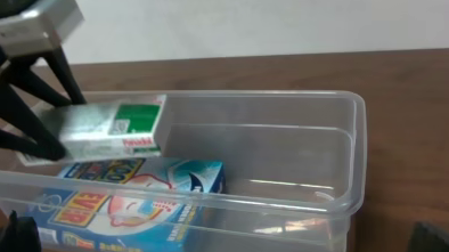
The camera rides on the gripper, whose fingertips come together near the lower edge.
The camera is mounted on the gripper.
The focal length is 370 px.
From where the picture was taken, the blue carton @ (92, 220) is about 30 cm away.
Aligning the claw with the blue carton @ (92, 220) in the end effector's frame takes 11 cm to the left and 13 cm down.
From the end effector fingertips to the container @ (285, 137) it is 25 cm.
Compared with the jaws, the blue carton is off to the left.
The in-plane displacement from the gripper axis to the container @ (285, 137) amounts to 6 cm to the right and 9 cm down.
